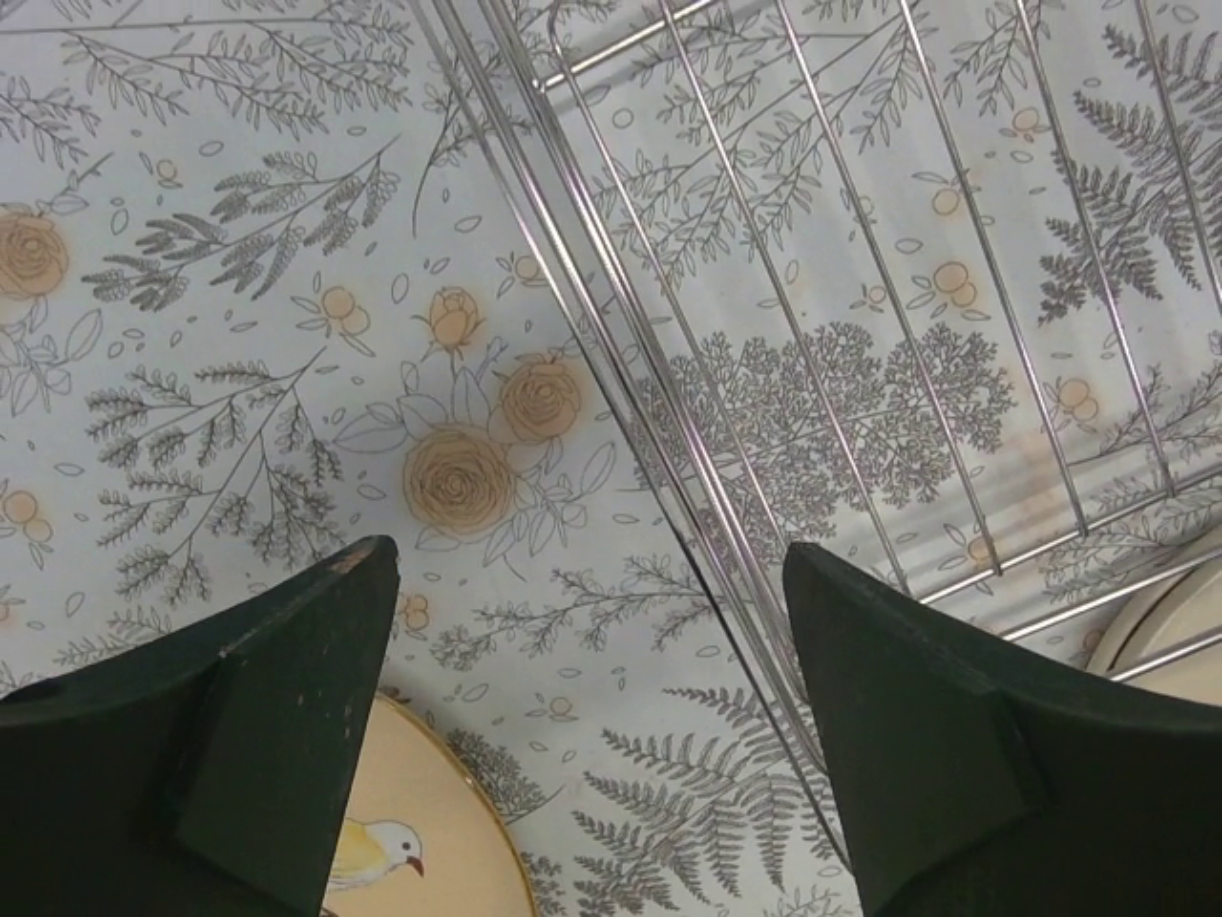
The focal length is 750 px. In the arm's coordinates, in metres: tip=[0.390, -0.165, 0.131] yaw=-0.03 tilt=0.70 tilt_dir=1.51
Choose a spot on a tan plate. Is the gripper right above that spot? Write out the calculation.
Tan plate: pixel (426, 849)
Going straight down, the gripper lands at: (586, 459)
Offset right in the image ≈ -0.061 m
Offset up in the image ≈ -0.149 m
Image right, in the arm's axes = (cos(yaw), sin(yaw)) = (cos(-0.03), sin(-0.03)) = (1.000, -0.030)
Image up, in the arm's axes = (-sin(yaw), cos(yaw)) = (0.030, 1.000)
Move = offset right · image right + offset up · image up = -0.061 · (1.000, -0.030) + (-0.149) · (0.030, 1.000) = (-0.065, -0.147) m
Target = tip + move = (0.390, -0.165) + (-0.065, -0.147) = (0.325, -0.312) m
Distance to move = √((-0.065)² + (-0.147)²) = 0.161 m
Lined up (within 0.02 m)? 0.161 ≥ 0.02, so no
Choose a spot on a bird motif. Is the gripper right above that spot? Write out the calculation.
Bird motif: pixel (371, 849)
Going straight down, the gripper lands at: (586, 459)
Offset right in the image ≈ -0.083 m
Offset up in the image ≈ -0.151 m
Image right, in the arm's axes = (cos(yaw), sin(yaw)) = (cos(-0.03), sin(-0.03)) = (1.000, -0.030)
Image up, in the arm's axes = (-sin(yaw), cos(yaw)) = (0.030, 1.000)
Move = offset right · image right + offset up · image up = -0.083 · (1.000, -0.030) + (-0.151) · (0.030, 1.000) = (-0.088, -0.149) m
Target = tip + move = (0.390, -0.165) + (-0.088, -0.149) = (0.302, -0.314) m
Distance to move = √((-0.088)² + (-0.149)²) = 0.173 m
Lined up (within 0.02 m)? 0.173 ≥ 0.02, so no
